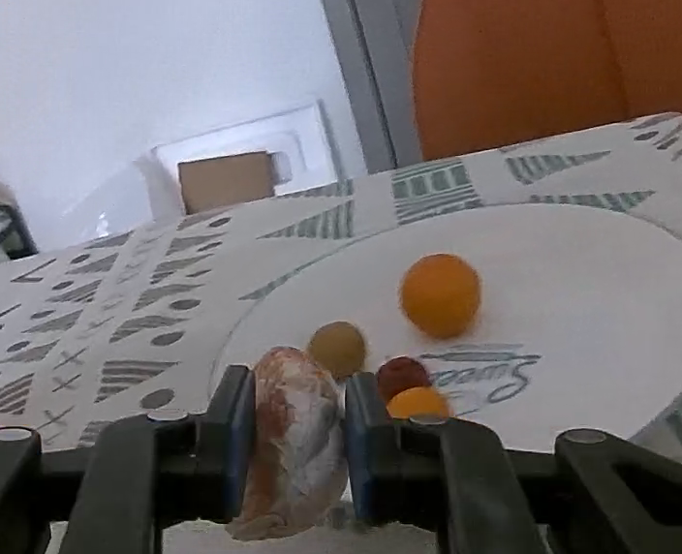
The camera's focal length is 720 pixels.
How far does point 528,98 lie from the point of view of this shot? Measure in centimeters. 74.0 centimetres
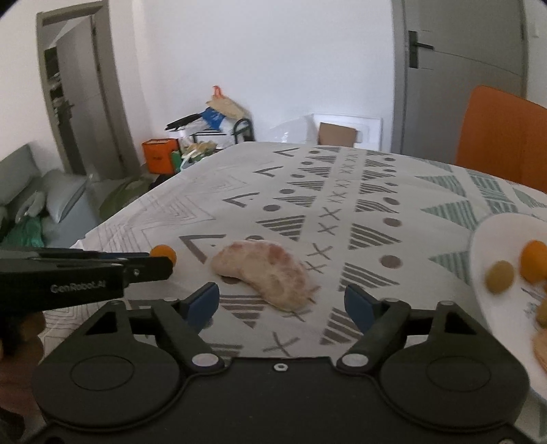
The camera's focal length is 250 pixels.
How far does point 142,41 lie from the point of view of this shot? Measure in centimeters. 169.5 centimetres
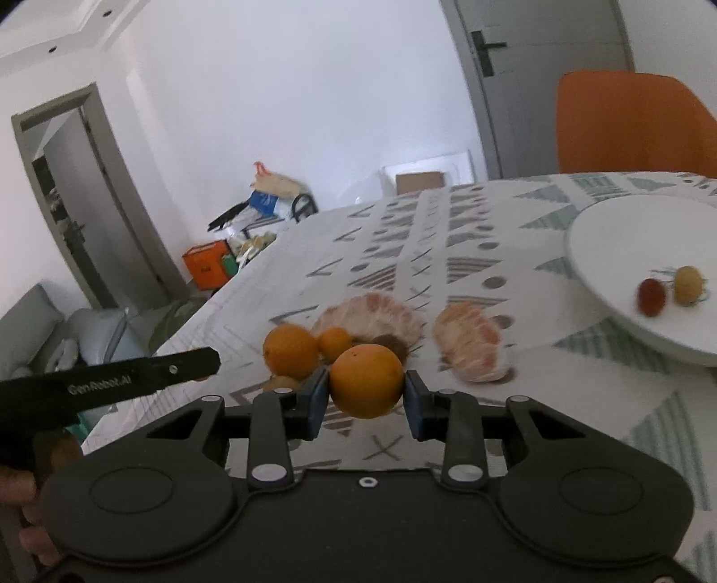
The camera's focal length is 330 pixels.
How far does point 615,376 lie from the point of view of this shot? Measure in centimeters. 14.7 centimetres
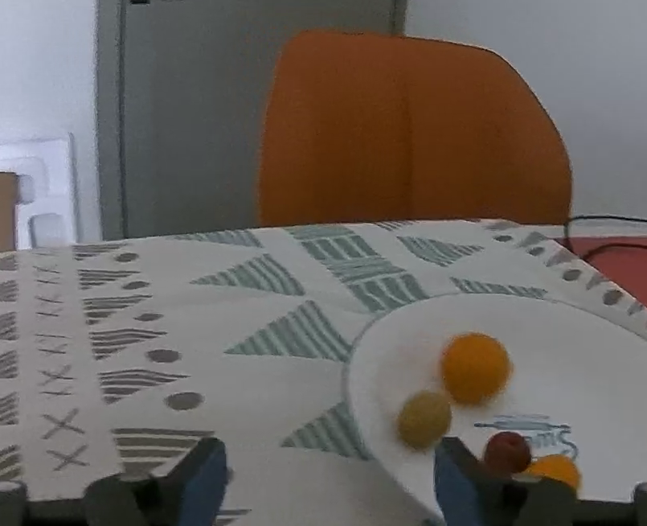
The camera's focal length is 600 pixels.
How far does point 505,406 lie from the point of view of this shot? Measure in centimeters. 31.2 centimetres
